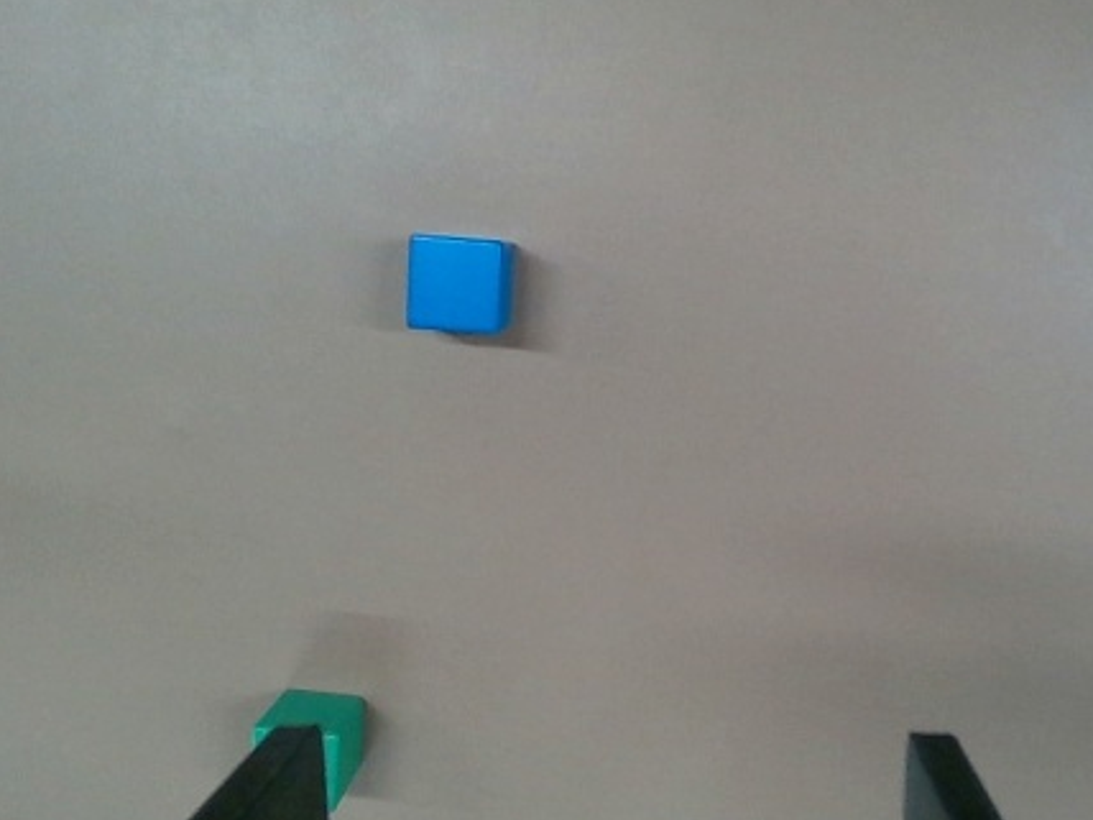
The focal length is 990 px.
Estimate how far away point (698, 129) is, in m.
0.56
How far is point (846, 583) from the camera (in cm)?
60.7
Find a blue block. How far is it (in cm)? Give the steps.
Position in the image: (460, 277)
Opposite edges: (410, 282), (512, 287)
Size in the image = sqrt((512 - 410)^2 + (287 - 282)^2) = 102 px
Real size: about 5.4 cm
Depth = focal length * real size / size in the image = 990 * 5.4 / 102 = 52.4 cm
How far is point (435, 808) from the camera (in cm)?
61.9
